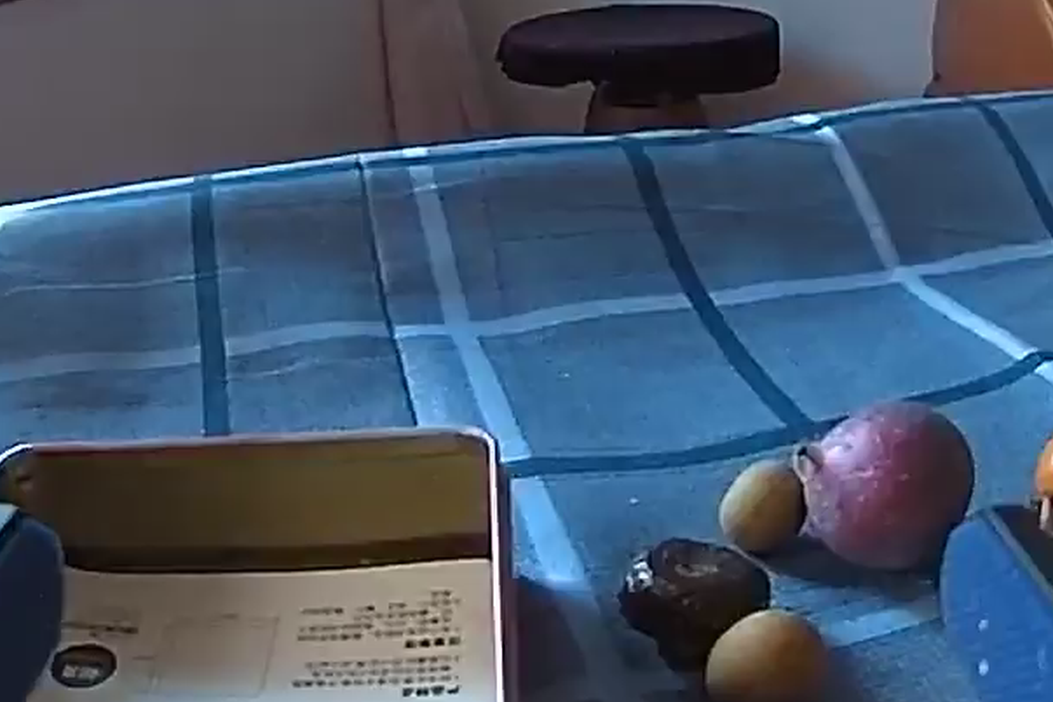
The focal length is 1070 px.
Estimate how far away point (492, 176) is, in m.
0.499
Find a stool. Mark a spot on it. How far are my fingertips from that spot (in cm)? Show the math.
Where the fingertips would meet: at (495, 487), depth ≈ 13.1 cm
Stool: at (649, 60), depth ≈ 211.5 cm
Ahead = object depth - fingertip depth = 211.5 - 13.1 = 198.4 cm
Right of the fingertips ≈ 30.5 cm
Down from the fingertips ≈ -33.5 cm
Distance = √(ahead² + right² + down²) = √(198.4² + 30.5² + (-33.5)²) = 203.5 cm
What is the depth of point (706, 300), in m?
0.453
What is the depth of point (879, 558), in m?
0.266
